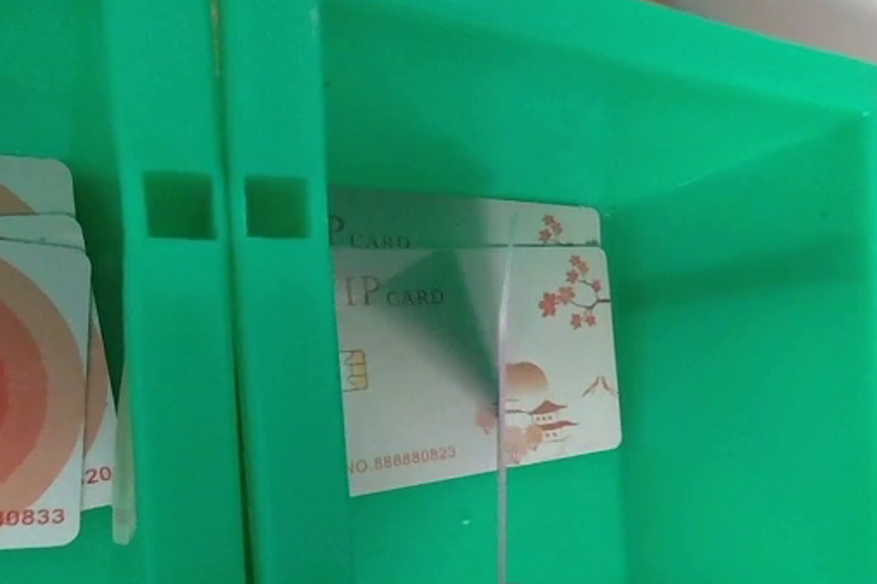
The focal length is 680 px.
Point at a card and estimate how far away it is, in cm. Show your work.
Location: (19, 296)
Edge pixels: (19, 244), (19, 546)
Apparent size = 546 − 244 = 302 px
Actual size ≈ 5.4 cm
Depth = focal length × actual size ÷ apparent size = 680 × 5.4 ÷ 302 = 12.2 cm
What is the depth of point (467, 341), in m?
0.164
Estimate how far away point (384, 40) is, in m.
0.088
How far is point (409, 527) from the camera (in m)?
0.161
